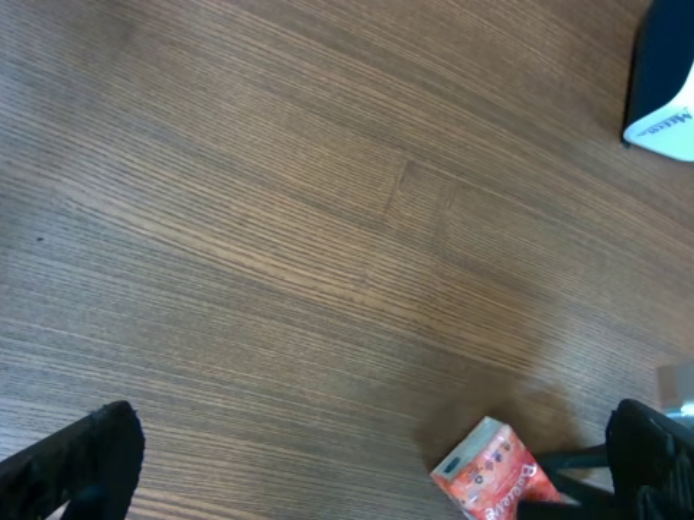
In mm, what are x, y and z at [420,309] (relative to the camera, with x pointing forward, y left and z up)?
(289, -46, -31)

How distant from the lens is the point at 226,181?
0.852 feet

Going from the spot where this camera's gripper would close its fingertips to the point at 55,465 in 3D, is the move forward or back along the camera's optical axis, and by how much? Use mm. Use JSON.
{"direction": "back", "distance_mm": 20}

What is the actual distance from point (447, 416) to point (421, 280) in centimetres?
8.8

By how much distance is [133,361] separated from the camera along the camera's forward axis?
9.60 inches

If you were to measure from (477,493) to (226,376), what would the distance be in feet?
0.51

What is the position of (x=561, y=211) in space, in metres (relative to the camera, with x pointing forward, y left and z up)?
(0.321, -0.152, 0.034)

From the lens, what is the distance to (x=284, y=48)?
10.66 inches

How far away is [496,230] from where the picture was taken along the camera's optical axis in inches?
12.05

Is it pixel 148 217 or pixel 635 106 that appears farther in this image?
pixel 635 106

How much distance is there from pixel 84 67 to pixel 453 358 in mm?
260

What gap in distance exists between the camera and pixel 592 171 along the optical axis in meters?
0.33

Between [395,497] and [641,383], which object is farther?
[641,383]

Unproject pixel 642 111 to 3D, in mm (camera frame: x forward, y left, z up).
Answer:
(314, -208, 104)

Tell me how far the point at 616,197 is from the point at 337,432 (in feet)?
0.86

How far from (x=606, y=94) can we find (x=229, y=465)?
1.172 ft

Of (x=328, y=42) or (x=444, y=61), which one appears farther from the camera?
(x=444, y=61)

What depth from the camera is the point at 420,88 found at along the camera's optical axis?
0.29 metres

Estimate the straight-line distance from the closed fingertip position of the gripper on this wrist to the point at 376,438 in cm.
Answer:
19.7

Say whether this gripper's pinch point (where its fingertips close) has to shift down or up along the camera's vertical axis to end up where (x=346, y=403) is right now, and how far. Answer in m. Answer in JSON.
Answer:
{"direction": "down", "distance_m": 0.050}

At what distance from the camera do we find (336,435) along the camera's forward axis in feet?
0.89

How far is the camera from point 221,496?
253 mm

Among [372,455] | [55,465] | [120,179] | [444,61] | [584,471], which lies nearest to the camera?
[55,465]

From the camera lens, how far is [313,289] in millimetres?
271

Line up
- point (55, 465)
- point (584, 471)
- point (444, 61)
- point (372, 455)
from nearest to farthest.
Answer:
point (55, 465) → point (372, 455) → point (444, 61) → point (584, 471)

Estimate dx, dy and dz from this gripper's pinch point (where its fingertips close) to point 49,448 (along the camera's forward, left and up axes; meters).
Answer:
(-0.020, 0.051, 0.005)

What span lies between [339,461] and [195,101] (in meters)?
0.22
